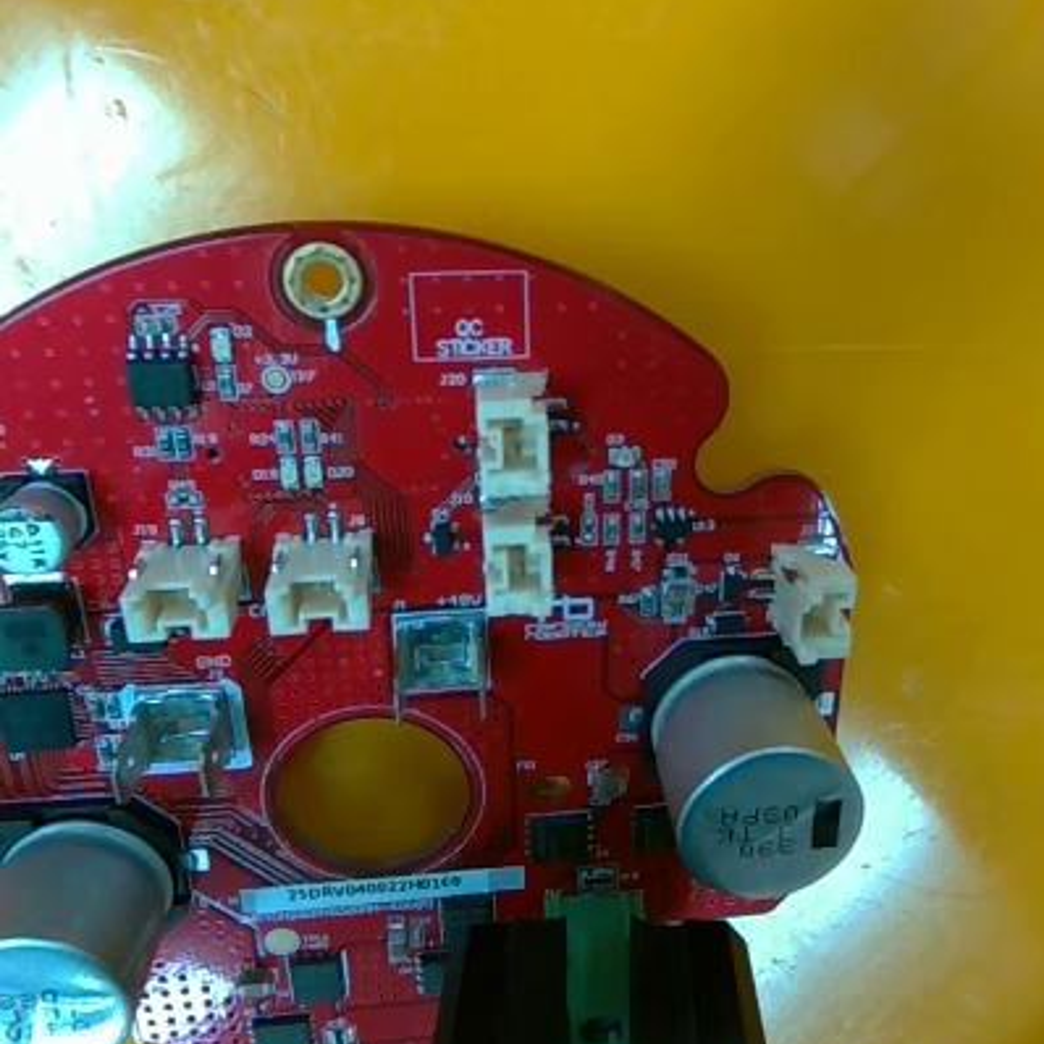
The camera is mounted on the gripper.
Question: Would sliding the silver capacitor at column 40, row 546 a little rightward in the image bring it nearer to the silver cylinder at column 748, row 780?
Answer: yes

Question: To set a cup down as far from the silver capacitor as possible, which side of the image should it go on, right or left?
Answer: right

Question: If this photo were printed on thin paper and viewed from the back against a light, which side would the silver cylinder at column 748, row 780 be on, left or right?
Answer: left

